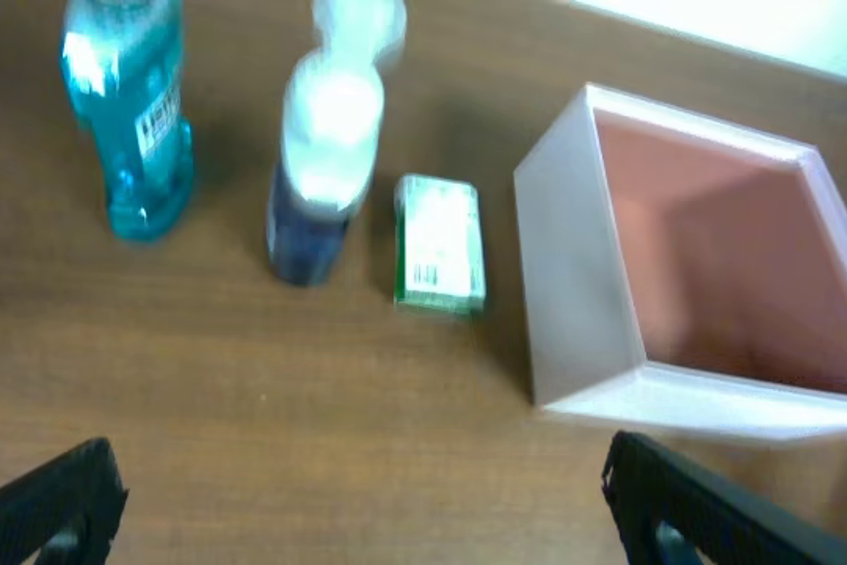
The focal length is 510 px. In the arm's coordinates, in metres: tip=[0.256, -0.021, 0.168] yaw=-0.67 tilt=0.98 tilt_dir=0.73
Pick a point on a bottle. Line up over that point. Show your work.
Bottle: pixel (331, 118)
Going straight down, the gripper lands at: (273, 523)
Error right in the image: about -0.002 m
Error up in the image: about 0.146 m
Image right, in the arm's axes = (cos(yaw), sin(yaw)) = (cos(-0.67), sin(-0.67)) = (0.784, -0.621)
Image up, in the arm's axes = (-sin(yaw), cos(yaw)) = (0.621, 0.784)
Move = error right * image right + error up * image up = -0.002 * (0.784, -0.621) + 0.146 * (0.621, 0.784) = (0.089, 0.116) m
Goal = tip + move = (0.256, -0.021) + (0.089, 0.116) = (0.345, 0.095) m
Length of the move = sqrt(0.089^2 + 0.116^2) = 0.146 m
Lined up before the move (within 0.02 m)? 0.146 >= 0.02, so no
